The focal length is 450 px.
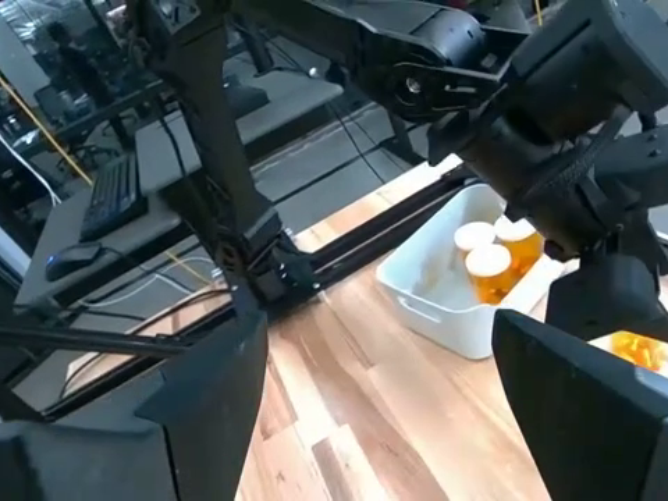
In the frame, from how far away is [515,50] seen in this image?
11.26 inches

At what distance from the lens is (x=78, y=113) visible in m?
3.272

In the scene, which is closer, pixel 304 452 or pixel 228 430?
pixel 228 430

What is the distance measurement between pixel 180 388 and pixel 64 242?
3.608 ft

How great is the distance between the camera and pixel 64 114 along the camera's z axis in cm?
324.6

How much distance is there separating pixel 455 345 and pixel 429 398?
0.202 ft

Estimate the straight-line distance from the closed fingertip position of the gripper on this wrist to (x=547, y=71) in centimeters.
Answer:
23.4

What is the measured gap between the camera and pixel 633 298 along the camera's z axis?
0.917 ft

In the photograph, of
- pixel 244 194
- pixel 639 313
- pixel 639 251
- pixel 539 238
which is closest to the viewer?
pixel 639 313

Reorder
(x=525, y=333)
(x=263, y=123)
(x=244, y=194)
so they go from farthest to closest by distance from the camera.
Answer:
(x=263, y=123) > (x=244, y=194) > (x=525, y=333)

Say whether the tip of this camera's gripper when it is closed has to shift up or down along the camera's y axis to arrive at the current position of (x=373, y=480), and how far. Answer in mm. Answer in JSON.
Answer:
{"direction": "down", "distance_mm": 188}

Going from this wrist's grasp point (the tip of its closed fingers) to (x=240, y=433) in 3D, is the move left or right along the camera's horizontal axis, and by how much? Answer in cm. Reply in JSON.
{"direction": "left", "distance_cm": 3.1}

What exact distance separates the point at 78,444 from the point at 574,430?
0.073m

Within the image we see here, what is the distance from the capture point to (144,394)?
6.6cm

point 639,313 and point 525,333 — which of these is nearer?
point 525,333

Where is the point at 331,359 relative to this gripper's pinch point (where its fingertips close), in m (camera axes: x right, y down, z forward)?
(-0.015, 0.111, 0.429)

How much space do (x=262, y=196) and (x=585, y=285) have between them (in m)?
0.377

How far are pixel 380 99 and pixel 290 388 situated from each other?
34.4cm

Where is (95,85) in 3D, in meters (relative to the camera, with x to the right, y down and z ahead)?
(-1.708, -1.181, 3.233)

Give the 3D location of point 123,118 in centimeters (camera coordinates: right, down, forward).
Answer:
(-154.1, -96.2, 330.5)

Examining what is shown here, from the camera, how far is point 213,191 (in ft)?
1.727

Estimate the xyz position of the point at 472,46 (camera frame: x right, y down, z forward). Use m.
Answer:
(0.095, -0.140, 0.306)

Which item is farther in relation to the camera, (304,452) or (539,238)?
(539,238)

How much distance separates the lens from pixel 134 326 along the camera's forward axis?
77.4 cm

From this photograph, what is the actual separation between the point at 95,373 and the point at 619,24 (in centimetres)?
73.8

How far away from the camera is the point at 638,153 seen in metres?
0.295

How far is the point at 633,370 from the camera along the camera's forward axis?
0.232ft
